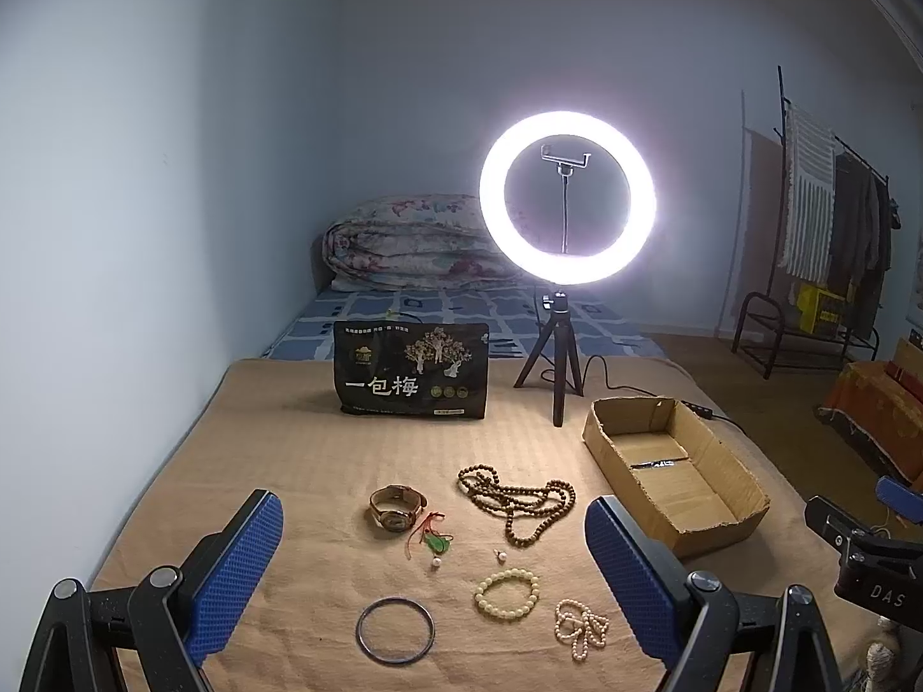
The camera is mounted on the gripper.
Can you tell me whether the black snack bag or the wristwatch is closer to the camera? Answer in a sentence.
Pretty sure it's the wristwatch.
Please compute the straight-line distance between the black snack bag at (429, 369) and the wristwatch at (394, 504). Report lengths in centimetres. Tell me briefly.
About 22.4 centimeters apart.
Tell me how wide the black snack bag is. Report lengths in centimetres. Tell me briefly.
14.3 centimeters
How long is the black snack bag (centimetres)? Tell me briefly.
About 23.5 centimeters.
